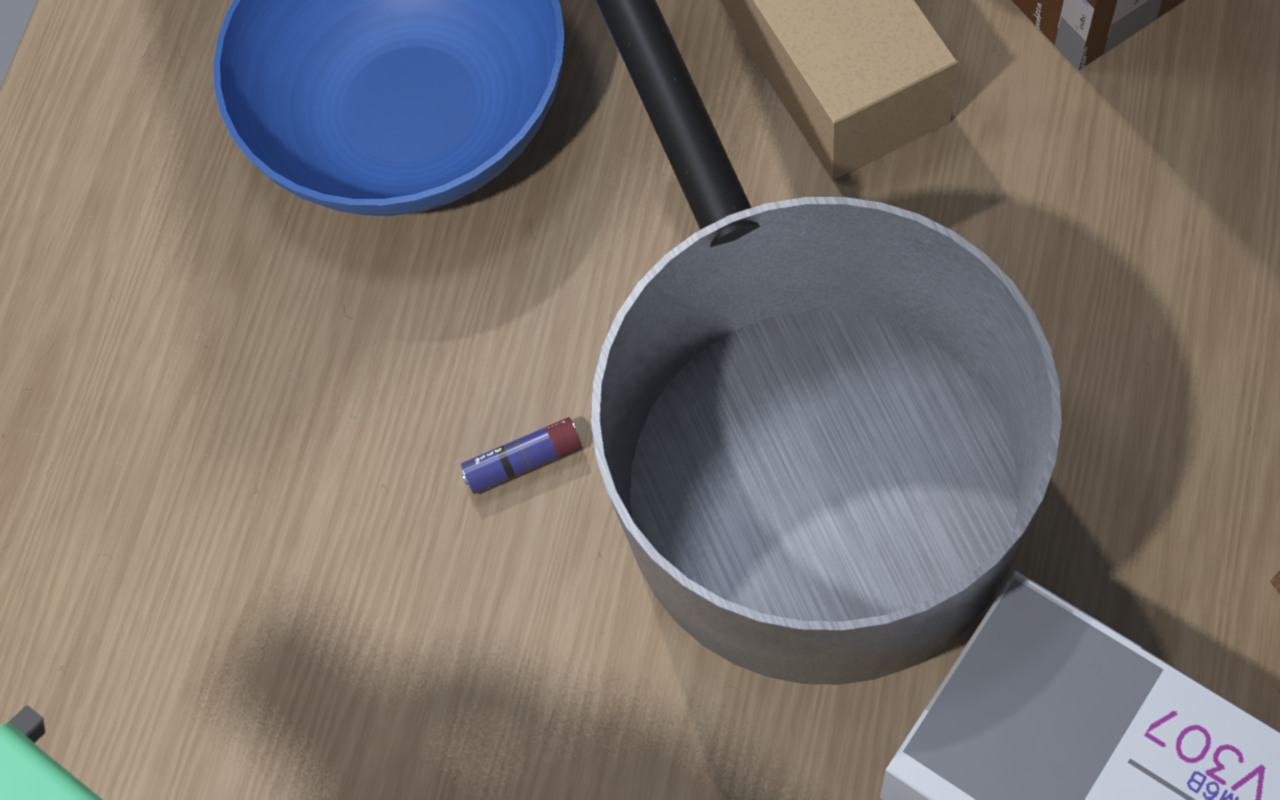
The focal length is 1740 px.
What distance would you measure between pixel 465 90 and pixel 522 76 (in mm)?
29

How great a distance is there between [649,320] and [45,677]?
29.2 cm

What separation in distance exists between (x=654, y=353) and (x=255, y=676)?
210 millimetres

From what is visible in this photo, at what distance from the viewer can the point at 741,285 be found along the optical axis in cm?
71.2

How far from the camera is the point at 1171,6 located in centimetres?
78.7

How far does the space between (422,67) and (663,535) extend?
0.258 meters

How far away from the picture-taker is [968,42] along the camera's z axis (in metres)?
0.794

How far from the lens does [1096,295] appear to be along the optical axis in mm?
741

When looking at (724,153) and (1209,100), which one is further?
(1209,100)

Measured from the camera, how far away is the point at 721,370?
73.9 centimetres

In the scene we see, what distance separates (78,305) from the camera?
784 mm

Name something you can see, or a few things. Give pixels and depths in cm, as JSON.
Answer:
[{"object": "battery", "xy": [521, 455], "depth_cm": 72.2}, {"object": "bowl", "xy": [386, 94], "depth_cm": 80.7}]

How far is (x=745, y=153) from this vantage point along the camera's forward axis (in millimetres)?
782

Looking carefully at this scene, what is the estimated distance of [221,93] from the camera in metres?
0.761

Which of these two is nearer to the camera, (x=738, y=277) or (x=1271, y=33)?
(x=738, y=277)

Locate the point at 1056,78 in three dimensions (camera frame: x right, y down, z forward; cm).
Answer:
(18.8, -14.5, 78.2)

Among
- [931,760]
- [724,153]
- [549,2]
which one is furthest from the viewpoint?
[549,2]

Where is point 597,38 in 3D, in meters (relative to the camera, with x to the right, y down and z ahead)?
(-0.020, -0.169, 0.813)
